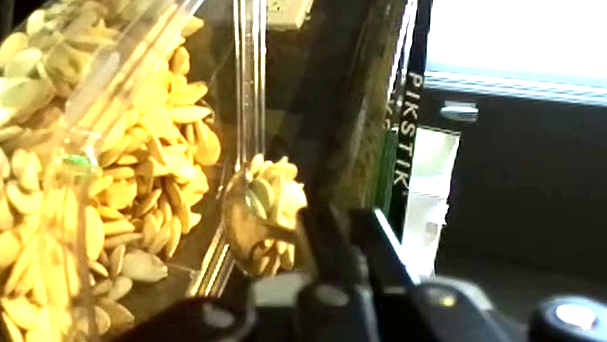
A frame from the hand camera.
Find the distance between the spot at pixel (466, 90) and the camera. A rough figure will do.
310 centimetres.
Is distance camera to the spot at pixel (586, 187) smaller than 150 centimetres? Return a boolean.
False
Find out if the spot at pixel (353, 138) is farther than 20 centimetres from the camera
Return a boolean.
True
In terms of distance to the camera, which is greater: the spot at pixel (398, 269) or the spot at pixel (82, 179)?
The spot at pixel (82, 179).
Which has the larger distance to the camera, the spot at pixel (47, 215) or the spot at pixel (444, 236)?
The spot at pixel (444, 236).
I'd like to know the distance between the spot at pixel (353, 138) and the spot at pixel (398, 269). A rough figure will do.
47 centimetres.
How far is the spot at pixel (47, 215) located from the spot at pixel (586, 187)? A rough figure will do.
322 centimetres.
